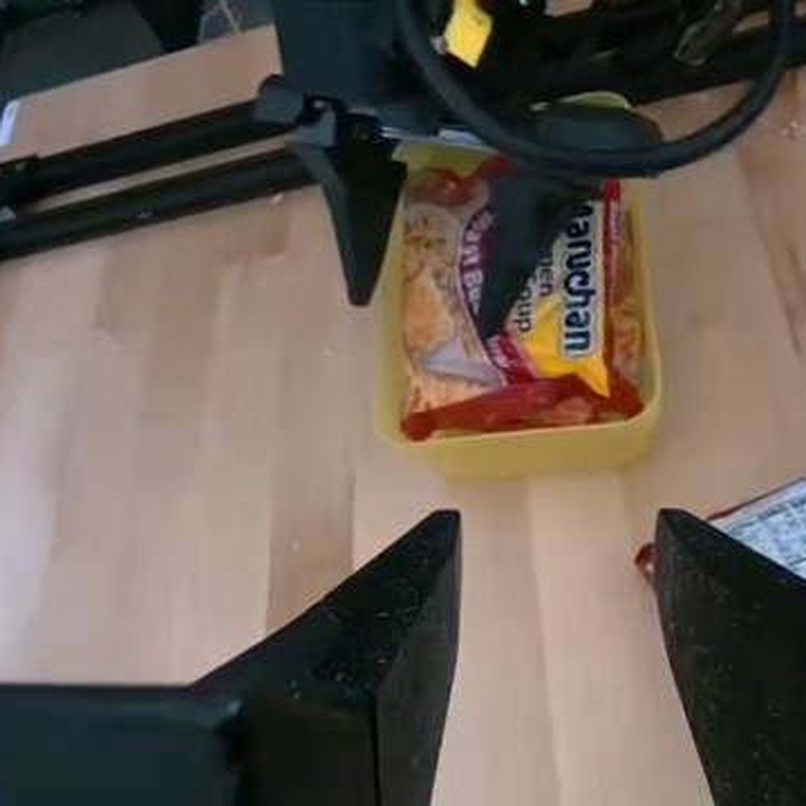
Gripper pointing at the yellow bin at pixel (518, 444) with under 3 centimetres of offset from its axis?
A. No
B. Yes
A. No
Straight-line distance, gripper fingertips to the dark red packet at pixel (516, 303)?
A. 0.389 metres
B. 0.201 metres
B. 0.201 metres
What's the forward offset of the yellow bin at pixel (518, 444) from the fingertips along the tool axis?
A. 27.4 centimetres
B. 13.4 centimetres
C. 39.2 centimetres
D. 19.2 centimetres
D. 19.2 centimetres
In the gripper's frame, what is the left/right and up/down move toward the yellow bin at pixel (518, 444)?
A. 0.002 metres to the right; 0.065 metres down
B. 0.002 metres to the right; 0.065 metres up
A. 0.002 metres to the right; 0.065 metres down
